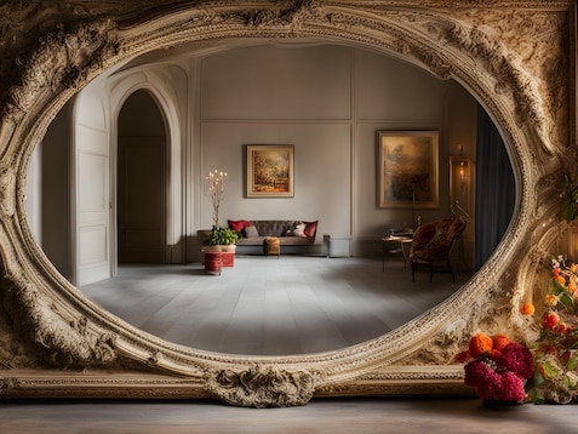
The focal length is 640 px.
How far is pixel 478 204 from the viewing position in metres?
9.78

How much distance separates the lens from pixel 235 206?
14.2 metres

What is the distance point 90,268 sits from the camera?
31.4 ft

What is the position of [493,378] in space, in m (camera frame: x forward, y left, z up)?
(3.63, -1.17, -0.92)

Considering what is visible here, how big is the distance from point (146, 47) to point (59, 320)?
1.79m

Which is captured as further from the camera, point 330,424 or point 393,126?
point 393,126

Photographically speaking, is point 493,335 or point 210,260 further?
point 210,260

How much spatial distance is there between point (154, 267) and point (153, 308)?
500 cm

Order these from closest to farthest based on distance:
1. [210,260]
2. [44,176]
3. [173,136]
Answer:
[44,176], [210,260], [173,136]

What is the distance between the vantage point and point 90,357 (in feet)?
13.2

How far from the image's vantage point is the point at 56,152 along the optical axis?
29.2ft

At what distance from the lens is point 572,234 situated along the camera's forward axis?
4.09 metres

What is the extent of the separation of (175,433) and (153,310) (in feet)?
12.1

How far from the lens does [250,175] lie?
14.1m

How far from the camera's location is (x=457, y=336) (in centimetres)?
404

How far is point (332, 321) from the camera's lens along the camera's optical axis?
20.7ft

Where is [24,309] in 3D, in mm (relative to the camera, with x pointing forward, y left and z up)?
(3987, 1620, -569)

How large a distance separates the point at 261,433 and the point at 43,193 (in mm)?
6460

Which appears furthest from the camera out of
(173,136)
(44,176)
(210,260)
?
(173,136)

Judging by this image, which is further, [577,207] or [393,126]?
[393,126]

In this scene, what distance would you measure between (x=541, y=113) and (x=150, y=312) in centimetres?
457

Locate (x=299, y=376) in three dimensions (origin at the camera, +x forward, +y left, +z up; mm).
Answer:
(3964, -68, -984)

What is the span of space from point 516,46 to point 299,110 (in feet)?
33.0
